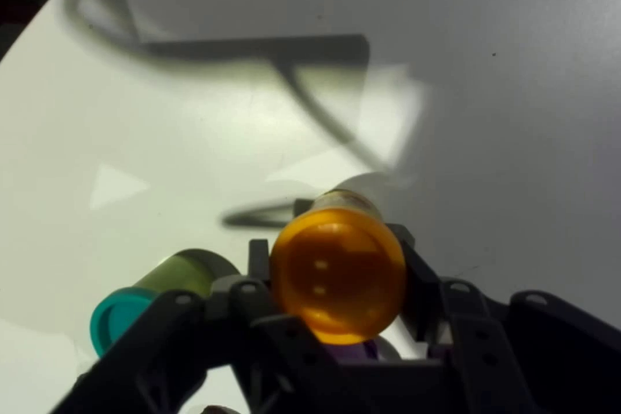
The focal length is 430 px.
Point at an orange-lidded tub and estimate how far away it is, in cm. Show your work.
Position in the image: (340, 277)
Endpoints: (292, 220), (393, 321)
Apparent size = √((393 − 292)² + (321 − 220)²) = 143 px
Physical size ≈ 4.9 cm
Depth = focal length × physical size ÷ apparent size = 430 × 4.9 ÷ 143 = 14.7 cm
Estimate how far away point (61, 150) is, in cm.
23.5
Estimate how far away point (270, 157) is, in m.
0.203
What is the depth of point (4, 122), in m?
0.239
